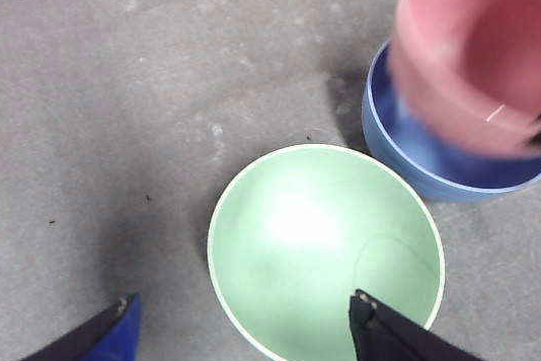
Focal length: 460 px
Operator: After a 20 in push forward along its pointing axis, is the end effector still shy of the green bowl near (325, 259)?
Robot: no
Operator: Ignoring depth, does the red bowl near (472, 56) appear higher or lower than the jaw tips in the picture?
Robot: higher
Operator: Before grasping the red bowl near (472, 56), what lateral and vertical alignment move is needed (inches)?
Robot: right 7.1 in, up 2.4 in
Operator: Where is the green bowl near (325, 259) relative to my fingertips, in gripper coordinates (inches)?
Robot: right 2.4 in, down 3.4 in, forward 8.1 in
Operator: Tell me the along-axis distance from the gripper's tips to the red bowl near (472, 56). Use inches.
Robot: 10.9 in
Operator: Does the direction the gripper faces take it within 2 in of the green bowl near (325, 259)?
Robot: no
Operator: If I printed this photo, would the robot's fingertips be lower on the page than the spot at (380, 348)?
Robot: no
